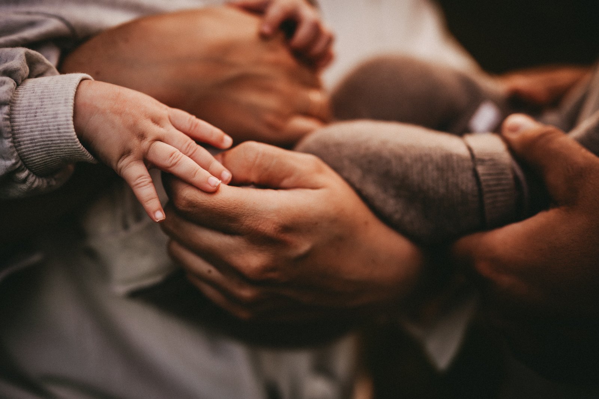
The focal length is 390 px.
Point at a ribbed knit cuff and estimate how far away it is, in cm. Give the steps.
Pixel: (47, 123)
Opposite edges: (46, 77), (47, 174)
Span in pixels = √((47 − 46)² + (174 − 77)²) = 97 px
Physical span ≈ 4.9 cm
Distance from the camera = focal length × physical span / span in pixels = 390 × 4.9 / 97 = 19.7 cm
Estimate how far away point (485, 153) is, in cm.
23.4
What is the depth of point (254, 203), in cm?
20.1
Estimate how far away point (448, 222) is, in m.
0.236
